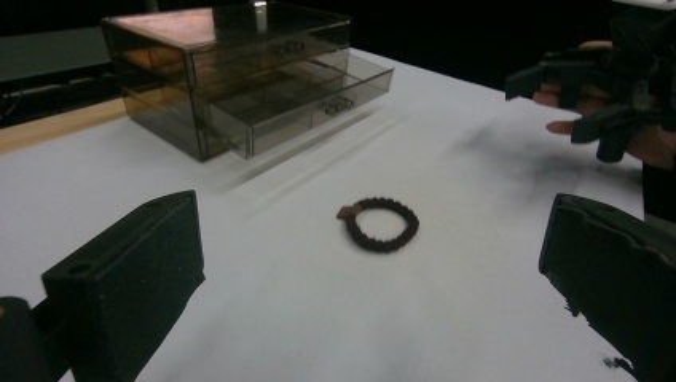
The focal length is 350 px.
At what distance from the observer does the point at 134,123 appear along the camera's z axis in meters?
0.381

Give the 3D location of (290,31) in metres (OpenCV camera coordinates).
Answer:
(-0.049, -0.165, 0.355)

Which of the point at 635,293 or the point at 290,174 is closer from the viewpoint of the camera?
the point at 635,293

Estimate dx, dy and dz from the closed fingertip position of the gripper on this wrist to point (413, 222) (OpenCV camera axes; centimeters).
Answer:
(5.3, 1.8, 17.2)

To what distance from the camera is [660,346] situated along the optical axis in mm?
60

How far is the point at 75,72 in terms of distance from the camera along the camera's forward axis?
145.1 cm

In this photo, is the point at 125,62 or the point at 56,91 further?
the point at 56,91

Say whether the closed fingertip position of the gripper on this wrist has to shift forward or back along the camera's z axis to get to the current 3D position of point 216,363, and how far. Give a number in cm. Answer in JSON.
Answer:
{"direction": "forward", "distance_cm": 7.6}

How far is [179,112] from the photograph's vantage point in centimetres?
31.7

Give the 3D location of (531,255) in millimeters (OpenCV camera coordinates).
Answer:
(156, 52, 278)

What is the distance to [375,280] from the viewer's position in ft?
0.803

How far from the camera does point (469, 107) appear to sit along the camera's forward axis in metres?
0.504

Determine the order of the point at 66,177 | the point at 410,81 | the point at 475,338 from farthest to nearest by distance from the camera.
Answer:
the point at 410,81, the point at 66,177, the point at 475,338

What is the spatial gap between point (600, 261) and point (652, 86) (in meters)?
0.324

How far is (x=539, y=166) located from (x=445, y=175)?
122 mm

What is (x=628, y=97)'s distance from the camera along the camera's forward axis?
283 mm

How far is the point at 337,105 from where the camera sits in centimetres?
35.0

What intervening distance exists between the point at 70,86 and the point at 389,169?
5.974 feet

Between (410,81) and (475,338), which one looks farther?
(410,81)

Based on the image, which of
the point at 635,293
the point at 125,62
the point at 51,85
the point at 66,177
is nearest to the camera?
the point at 635,293

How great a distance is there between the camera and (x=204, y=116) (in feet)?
1.000

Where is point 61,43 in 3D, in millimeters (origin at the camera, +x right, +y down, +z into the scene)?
(-1079, -577, 1339)

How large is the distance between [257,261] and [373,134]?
226 millimetres

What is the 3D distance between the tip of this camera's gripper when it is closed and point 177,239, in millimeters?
58

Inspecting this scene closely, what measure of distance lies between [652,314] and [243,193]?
0.282m

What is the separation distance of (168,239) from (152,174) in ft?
0.903

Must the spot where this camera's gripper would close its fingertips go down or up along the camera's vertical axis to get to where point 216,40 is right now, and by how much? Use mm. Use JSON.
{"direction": "up", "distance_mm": 140}
